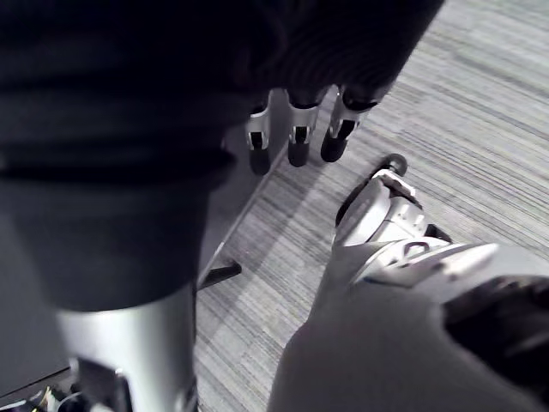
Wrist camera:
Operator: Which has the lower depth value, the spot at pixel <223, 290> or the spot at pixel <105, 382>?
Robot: That would be the spot at pixel <105, 382>.
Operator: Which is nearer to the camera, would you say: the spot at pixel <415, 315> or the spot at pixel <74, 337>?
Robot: The spot at pixel <74, 337>.
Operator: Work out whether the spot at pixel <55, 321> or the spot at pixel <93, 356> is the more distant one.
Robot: The spot at pixel <55, 321>.
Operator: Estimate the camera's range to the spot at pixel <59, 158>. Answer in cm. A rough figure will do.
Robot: I'd say 5 centimeters.
